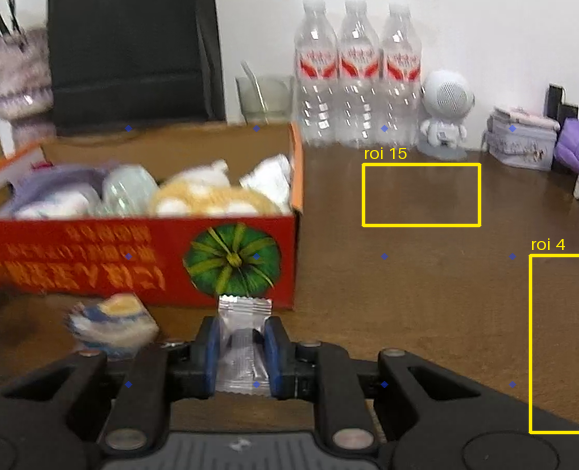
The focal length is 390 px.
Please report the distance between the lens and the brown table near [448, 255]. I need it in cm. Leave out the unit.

31.1

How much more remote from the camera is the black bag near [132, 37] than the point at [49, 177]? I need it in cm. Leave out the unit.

14.1

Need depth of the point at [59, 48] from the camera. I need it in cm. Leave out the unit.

45.3

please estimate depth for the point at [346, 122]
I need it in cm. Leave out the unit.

56.8

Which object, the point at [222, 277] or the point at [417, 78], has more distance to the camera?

point at [417, 78]

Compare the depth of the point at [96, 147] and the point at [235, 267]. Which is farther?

point at [96, 147]

